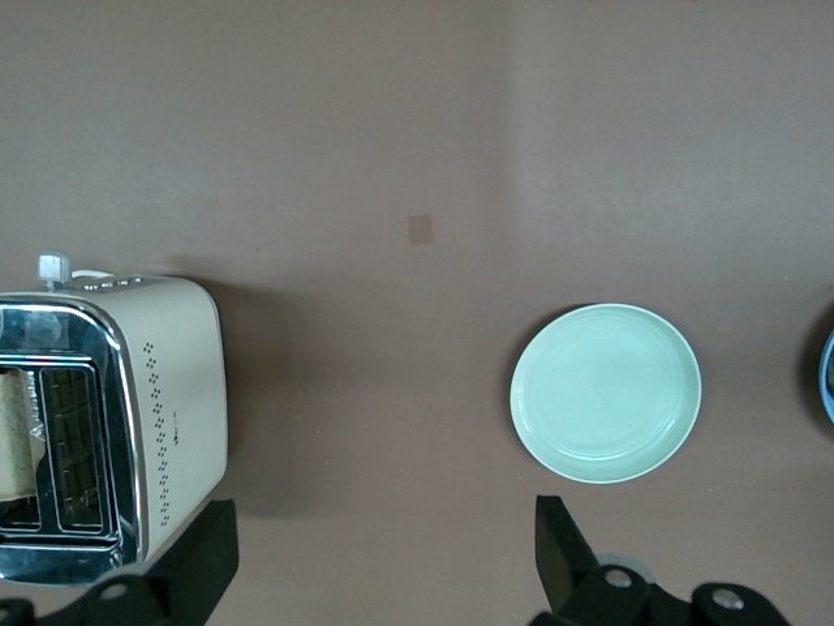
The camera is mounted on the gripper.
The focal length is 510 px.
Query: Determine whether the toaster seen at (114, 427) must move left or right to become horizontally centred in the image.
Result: right
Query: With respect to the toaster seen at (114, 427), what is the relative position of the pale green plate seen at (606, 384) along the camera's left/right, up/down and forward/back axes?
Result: right: 0.441 meters, then up: 0.015 meters, then forward: 0.150 meters
